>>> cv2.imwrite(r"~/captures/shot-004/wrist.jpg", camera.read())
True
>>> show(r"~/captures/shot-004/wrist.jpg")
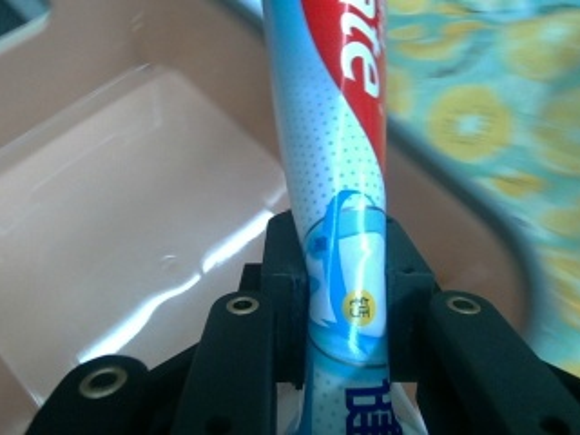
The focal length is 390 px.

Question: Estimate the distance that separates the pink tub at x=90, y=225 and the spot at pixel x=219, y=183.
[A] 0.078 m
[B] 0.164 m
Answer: A

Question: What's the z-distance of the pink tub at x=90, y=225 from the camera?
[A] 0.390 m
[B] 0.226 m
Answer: B

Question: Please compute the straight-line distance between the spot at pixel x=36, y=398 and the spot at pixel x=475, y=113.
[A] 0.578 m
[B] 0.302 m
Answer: B

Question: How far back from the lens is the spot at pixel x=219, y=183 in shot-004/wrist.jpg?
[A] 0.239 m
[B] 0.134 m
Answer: A

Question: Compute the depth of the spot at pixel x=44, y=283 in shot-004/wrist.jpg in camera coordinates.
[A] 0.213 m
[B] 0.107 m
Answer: A

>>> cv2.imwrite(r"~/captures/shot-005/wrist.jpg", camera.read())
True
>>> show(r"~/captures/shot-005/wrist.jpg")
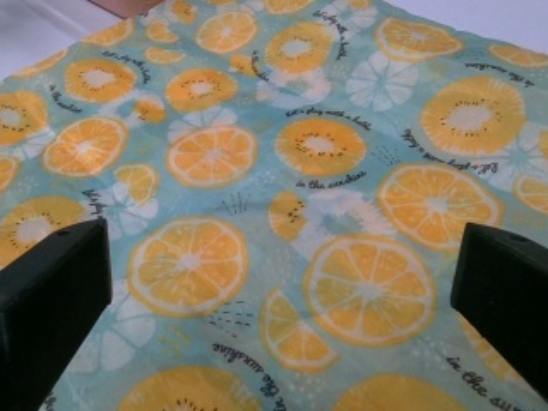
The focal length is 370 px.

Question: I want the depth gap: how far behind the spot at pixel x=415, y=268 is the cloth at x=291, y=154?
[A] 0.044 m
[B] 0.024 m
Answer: A

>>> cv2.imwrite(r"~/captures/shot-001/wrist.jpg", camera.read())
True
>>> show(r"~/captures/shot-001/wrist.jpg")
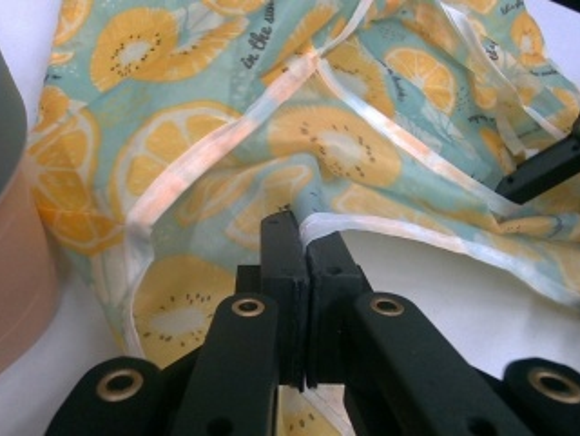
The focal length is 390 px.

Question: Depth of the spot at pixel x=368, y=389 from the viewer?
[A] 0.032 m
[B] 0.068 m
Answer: B

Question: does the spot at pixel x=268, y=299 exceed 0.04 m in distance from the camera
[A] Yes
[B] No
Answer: A

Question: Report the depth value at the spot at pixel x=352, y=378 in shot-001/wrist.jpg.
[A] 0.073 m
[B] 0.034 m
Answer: A

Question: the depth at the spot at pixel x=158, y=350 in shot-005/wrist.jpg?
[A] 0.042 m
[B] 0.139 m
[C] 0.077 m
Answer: B

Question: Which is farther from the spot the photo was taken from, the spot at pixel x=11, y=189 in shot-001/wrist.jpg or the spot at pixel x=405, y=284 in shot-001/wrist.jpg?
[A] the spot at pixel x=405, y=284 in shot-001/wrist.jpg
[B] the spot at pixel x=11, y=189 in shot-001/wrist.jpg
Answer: A

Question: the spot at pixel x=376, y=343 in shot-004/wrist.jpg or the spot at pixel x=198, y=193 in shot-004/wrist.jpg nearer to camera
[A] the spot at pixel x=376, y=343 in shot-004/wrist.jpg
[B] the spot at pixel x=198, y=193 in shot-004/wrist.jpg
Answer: A

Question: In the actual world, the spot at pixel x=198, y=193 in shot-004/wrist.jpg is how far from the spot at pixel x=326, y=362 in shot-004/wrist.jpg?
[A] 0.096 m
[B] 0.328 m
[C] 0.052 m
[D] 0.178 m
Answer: D

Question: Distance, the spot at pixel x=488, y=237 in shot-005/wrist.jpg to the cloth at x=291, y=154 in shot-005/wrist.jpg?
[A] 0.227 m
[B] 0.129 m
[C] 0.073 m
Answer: B

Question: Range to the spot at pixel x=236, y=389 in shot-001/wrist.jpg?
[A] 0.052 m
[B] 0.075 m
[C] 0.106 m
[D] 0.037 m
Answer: A

